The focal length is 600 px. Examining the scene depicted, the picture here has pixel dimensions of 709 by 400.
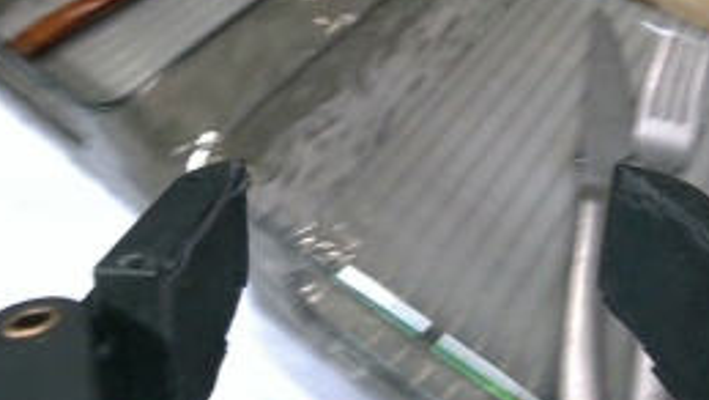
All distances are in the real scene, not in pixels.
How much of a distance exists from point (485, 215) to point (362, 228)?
0.160ft

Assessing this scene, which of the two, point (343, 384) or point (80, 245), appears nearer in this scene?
point (343, 384)

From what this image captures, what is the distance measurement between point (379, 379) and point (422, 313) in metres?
0.043

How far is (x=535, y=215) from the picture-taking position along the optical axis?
0.234m

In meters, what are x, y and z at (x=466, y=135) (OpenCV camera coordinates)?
(0.049, -0.028, 0.256)

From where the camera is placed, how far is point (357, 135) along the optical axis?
0.236 m

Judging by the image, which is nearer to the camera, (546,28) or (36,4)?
(546,28)

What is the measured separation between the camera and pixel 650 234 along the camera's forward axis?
86mm

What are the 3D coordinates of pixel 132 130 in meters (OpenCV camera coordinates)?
(-0.067, -0.021, 0.182)

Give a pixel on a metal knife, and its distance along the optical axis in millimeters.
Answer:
[603, 102], 263 millimeters

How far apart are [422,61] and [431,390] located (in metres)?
0.152

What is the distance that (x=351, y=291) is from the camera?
145 mm

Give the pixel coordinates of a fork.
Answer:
(672, 102)

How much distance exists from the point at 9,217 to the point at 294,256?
15.7 centimetres

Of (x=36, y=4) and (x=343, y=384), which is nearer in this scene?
(x=343, y=384)

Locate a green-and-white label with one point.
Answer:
[442, 341]

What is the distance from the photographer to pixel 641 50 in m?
0.280

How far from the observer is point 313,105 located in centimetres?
19.6

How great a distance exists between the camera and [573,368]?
0.200m

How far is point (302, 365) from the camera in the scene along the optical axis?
204 millimetres
